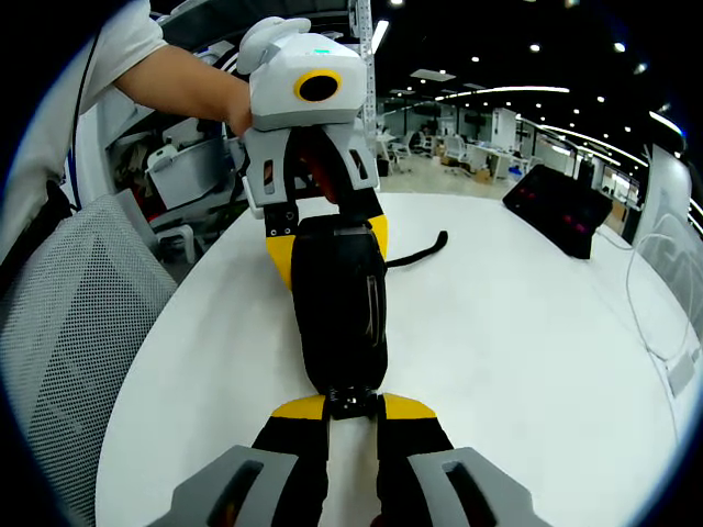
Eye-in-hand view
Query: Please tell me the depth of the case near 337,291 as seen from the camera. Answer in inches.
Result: 4.3 inches
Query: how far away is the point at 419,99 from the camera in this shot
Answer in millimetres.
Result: 4204 millimetres
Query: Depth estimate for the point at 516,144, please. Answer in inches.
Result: 143.3 inches
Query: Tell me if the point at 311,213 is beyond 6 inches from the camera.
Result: Yes
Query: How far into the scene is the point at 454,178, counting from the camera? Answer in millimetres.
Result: 3366 millimetres
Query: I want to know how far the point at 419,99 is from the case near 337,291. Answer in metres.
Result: 6.149 metres
